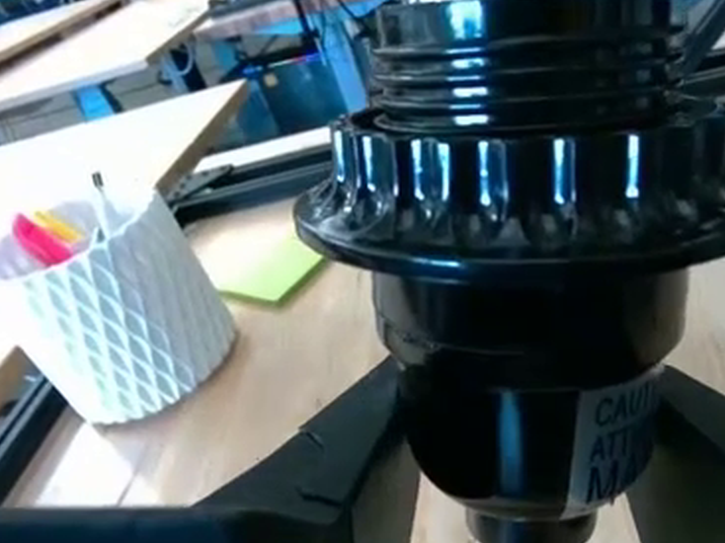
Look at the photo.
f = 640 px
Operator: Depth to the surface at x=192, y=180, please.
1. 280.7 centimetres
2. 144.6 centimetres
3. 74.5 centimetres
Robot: 3
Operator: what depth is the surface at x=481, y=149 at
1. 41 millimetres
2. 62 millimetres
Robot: 2
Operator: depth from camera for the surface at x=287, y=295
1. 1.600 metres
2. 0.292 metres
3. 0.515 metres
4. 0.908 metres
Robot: 3
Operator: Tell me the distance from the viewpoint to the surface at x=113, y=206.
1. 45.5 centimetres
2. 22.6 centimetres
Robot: 1
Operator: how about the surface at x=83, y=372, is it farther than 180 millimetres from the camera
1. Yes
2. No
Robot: 1
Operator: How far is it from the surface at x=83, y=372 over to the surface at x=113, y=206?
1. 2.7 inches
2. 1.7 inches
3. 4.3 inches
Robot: 3
